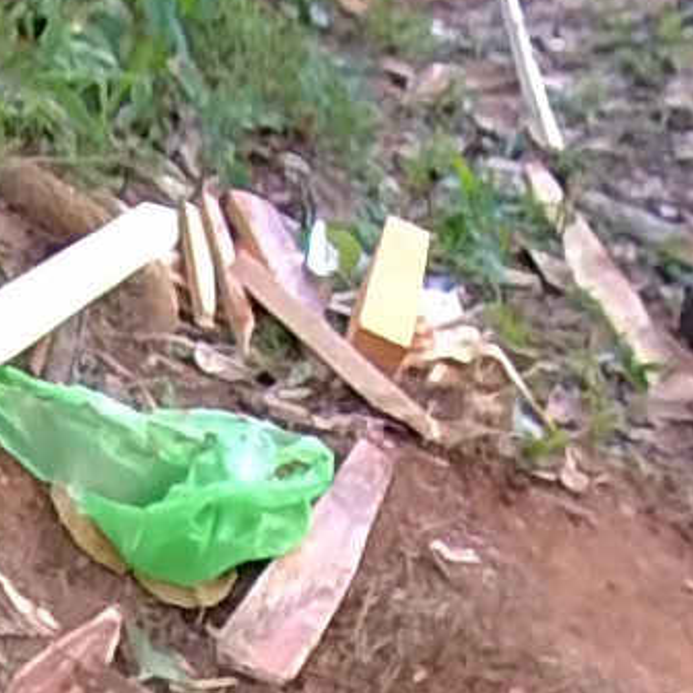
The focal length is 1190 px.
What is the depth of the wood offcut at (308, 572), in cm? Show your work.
Edges: (392, 441), (230, 668)
Physical size ≈ 21.2 cm
Size in pixels = sqrt((392 - 230)^2 + (668 - 441)^2) = 279 px
Depth = focal length * physical size / size in pixels = 1190 * 21.2 / 279 = 90.4 cm
